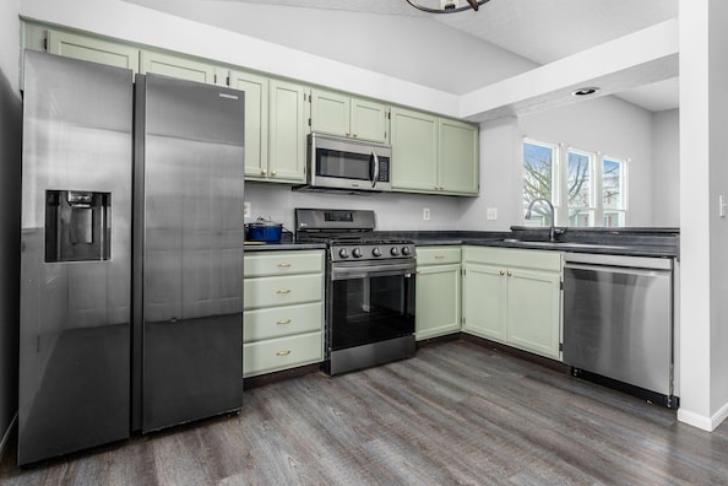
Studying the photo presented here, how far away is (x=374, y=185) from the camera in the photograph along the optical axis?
333 centimetres

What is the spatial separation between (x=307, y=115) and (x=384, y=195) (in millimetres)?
1113

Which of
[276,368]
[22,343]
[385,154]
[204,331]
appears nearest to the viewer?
[22,343]

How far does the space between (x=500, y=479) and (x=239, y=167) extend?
192cm

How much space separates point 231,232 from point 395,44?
275 centimetres

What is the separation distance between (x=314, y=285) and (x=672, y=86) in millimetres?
6772

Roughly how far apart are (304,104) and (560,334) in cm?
252

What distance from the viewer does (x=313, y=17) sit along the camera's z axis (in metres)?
3.37

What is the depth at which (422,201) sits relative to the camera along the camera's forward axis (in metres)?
4.07

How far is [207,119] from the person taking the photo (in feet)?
6.76

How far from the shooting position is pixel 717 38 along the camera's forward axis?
2068 mm

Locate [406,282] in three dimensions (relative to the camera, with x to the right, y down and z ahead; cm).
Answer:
(33, 31, 306)

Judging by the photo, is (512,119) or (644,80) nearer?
(644,80)

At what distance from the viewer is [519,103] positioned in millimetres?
3411

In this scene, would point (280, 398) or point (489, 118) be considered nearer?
point (280, 398)

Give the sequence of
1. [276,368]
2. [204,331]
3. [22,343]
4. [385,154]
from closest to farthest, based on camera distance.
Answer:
[22,343] < [204,331] < [276,368] < [385,154]

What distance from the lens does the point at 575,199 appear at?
6267mm

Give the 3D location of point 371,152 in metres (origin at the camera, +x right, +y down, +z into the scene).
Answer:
(0.07, -0.76, 3.29)

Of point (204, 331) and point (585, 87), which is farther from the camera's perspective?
point (585, 87)

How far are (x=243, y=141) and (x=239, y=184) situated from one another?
0.78 feet

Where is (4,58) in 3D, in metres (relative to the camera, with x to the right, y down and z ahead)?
(-1.68, -0.86, 1.86)

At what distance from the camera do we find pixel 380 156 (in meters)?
3.35

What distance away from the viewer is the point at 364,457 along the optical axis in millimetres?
1791
